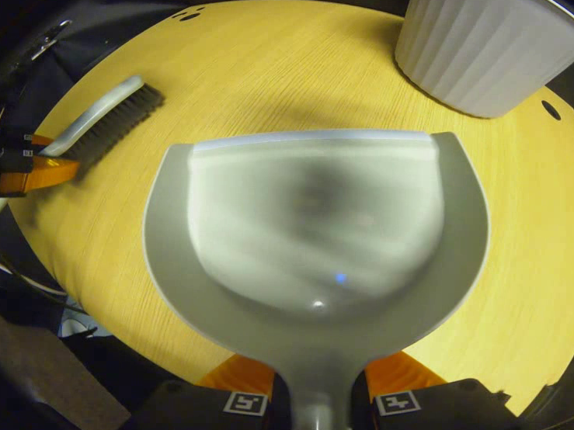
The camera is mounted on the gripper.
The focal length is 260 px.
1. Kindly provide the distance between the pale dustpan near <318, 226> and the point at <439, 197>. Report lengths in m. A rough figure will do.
About 0.09 m.
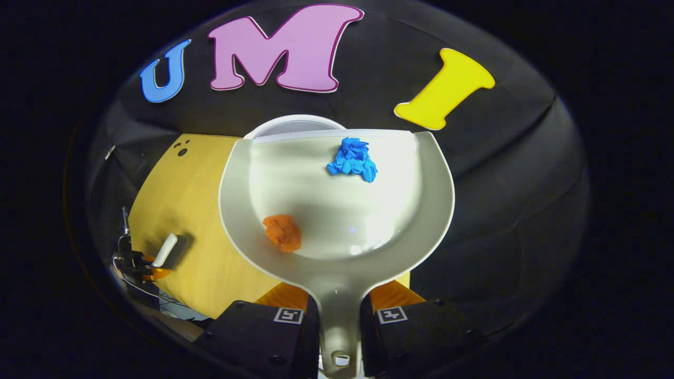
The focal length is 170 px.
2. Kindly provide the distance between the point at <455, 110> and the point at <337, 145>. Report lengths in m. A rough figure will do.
About 0.30 m.
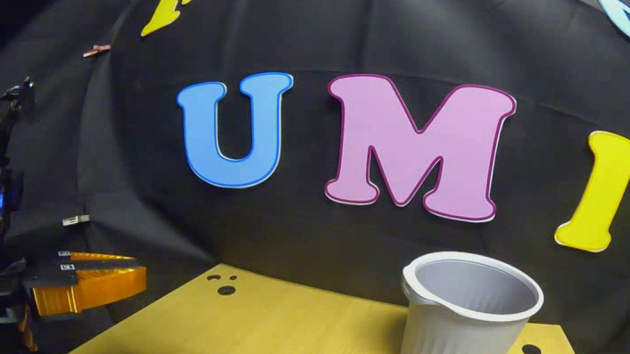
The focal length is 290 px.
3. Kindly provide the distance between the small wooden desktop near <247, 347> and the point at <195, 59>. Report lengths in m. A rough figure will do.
About 0.77 m.
